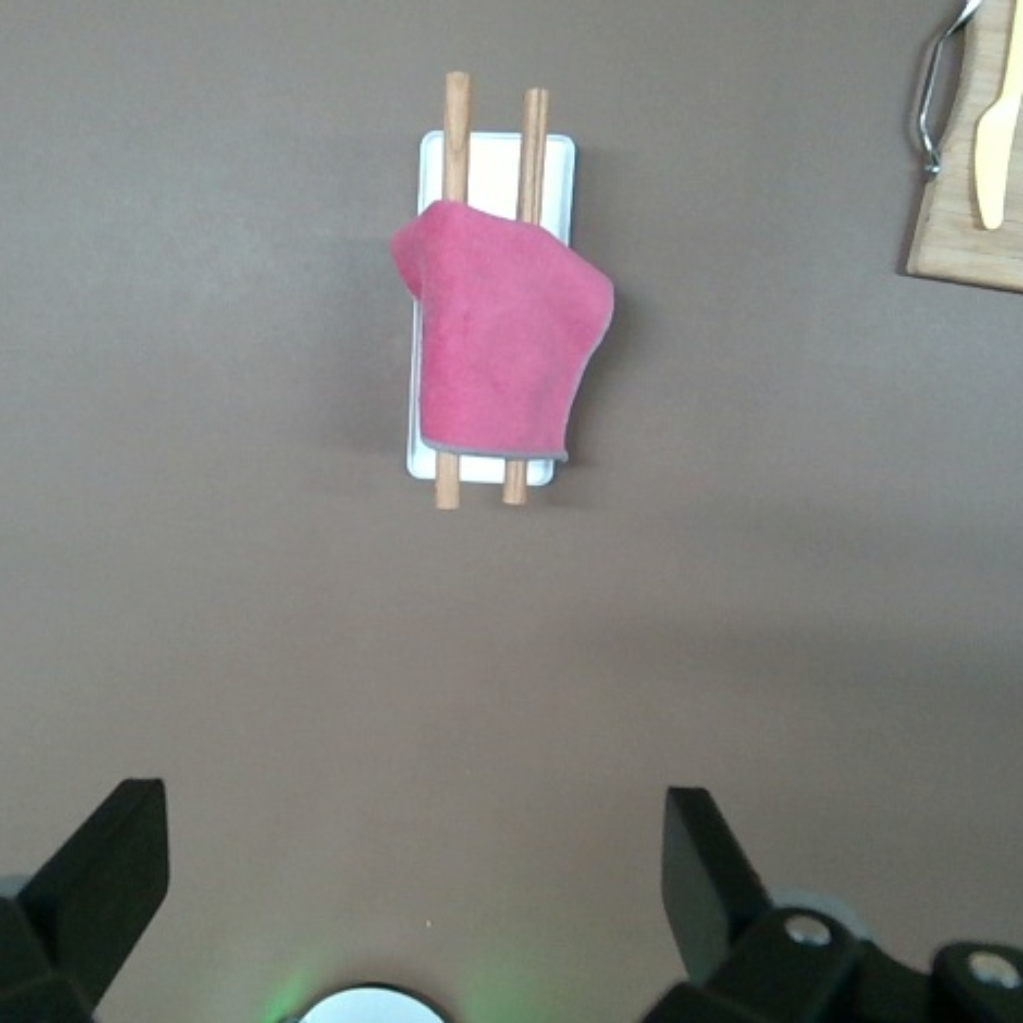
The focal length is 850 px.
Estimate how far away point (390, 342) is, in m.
0.615
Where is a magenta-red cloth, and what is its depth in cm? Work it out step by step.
Location: (514, 305)
Edges: (451, 450), (518, 223)
Size in the image = √((518 − 451)² + (450 − 223)²) = 237 px
Actual size ≈ 13.5 cm
Depth = focal length × actual size / size in the image = 850 × 13.5 / 237 = 48.4 cm
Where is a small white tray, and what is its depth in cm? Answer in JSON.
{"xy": [495, 153], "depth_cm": 58.1}
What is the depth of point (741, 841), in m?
0.658
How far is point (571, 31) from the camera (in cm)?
57.2
